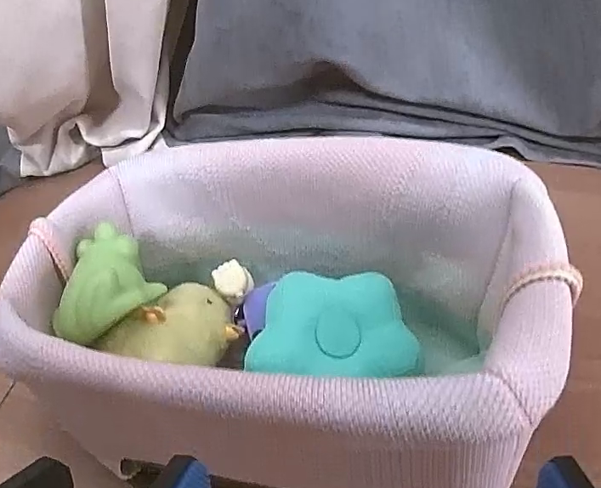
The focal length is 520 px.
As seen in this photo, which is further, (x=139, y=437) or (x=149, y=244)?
(x=149, y=244)

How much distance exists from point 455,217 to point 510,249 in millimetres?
36

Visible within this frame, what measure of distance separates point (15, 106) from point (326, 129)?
1.020ft

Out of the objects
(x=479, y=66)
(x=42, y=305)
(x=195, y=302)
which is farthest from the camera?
(x=479, y=66)

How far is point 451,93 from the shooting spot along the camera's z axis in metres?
0.450

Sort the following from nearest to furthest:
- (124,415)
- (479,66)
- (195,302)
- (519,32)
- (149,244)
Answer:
(124,415) → (195,302) → (149,244) → (519,32) → (479,66)

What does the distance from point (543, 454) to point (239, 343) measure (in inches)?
6.32

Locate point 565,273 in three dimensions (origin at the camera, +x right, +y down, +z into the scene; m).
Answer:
(0.085, 0.008, 0.153)

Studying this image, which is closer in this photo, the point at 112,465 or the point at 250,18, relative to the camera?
the point at 112,465

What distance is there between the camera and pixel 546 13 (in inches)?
14.68

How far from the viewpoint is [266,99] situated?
0.503 m

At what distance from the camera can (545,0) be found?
36.6 centimetres

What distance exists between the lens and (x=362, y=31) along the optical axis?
1.353ft

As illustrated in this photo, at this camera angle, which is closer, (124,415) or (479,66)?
(124,415)

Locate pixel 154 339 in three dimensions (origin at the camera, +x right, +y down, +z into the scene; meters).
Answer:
(-0.065, 0.040, 0.221)

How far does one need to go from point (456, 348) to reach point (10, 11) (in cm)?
45.9

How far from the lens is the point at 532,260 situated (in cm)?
16.3

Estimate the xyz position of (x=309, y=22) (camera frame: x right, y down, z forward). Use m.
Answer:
(0.003, -0.180, 0.398)

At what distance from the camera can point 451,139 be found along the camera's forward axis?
1.590 ft

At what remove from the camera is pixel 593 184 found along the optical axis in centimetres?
40.8

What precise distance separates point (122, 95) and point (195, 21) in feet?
0.359

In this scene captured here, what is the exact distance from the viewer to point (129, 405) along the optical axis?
0.539 ft
